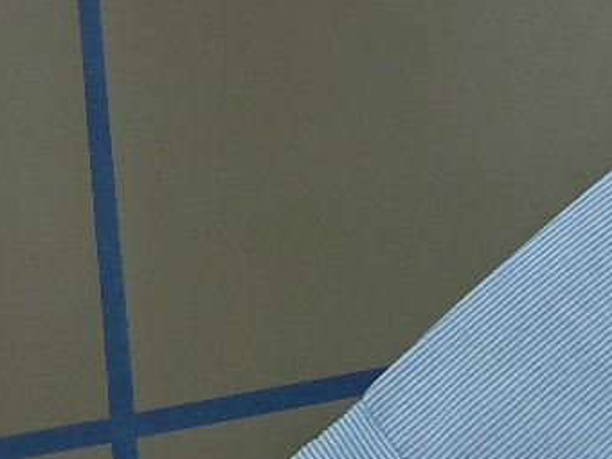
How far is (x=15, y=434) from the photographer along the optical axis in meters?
0.356

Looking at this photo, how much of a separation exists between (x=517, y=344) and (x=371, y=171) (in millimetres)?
100

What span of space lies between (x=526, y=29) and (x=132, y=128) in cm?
19.2

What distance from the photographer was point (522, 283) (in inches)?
13.98

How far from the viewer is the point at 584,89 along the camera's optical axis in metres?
0.382

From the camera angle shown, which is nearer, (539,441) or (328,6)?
(539,441)

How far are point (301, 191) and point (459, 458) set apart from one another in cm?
13.3

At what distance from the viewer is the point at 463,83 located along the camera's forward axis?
38.7cm

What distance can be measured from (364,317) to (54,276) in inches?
5.29

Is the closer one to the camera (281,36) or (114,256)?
(114,256)

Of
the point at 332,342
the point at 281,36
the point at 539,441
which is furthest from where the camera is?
the point at 281,36

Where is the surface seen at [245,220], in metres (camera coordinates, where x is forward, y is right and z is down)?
(0.376, -0.026, -0.004)

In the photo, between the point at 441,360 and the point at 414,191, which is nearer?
the point at 441,360

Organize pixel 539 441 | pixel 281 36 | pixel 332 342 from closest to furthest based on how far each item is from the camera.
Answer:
pixel 539 441
pixel 332 342
pixel 281 36

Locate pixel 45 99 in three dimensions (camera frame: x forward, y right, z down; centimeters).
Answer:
(40.2, -11.9, -6.0)

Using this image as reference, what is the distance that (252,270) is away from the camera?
369mm

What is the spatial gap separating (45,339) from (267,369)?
3.70 inches

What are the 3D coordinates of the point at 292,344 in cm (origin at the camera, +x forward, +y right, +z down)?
(35.8, -0.5, 4.9)

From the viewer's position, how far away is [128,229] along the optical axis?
379 millimetres

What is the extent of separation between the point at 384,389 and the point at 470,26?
0.178 m

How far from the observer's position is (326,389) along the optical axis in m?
0.351

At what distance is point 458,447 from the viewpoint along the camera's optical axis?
335 millimetres

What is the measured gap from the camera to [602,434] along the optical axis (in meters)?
0.334
